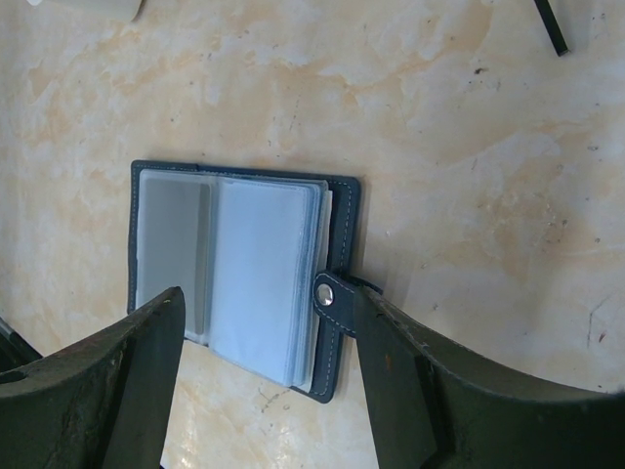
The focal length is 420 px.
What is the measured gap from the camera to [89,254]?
12.36 inches

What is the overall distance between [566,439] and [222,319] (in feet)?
0.625

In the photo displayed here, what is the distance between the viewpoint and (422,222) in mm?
174

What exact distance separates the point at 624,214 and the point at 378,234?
0.083 metres

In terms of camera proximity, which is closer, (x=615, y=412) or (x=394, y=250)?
(x=615, y=412)

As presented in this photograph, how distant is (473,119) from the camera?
0.531 feet

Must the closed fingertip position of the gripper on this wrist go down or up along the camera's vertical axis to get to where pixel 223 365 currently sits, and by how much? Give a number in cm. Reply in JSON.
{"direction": "down", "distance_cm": 5.5}

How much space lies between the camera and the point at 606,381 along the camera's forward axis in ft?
0.472

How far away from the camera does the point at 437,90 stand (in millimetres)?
168

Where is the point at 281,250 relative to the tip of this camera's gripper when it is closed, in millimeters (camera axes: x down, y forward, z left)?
(-14, 48, -1)

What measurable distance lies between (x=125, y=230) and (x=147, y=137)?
2.64 inches

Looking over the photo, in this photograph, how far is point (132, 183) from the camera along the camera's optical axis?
26.2 cm

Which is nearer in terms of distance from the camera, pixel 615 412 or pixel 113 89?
pixel 615 412

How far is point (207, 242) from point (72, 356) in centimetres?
14.4

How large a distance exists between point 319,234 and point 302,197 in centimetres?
1.8

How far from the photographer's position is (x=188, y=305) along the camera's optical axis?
0.774 ft

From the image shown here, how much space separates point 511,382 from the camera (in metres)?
0.073

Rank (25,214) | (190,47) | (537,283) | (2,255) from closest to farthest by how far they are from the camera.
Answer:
1. (537,283)
2. (190,47)
3. (25,214)
4. (2,255)

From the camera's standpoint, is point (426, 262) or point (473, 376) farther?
point (426, 262)

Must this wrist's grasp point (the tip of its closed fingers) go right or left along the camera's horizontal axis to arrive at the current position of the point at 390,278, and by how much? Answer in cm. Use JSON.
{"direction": "right", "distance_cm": 4.8}

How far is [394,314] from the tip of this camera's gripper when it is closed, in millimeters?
49

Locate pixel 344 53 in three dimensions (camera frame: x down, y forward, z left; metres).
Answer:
(-0.080, 0.189, -0.014)

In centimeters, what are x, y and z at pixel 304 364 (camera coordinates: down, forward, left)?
(6.0, 19.4, 0.4)

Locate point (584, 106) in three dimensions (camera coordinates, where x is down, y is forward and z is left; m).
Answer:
(-0.041, 0.143, -0.088)

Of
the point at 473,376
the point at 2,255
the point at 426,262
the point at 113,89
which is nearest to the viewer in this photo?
the point at 473,376

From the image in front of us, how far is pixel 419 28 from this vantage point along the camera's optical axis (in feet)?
0.561

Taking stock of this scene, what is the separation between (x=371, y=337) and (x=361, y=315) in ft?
0.044
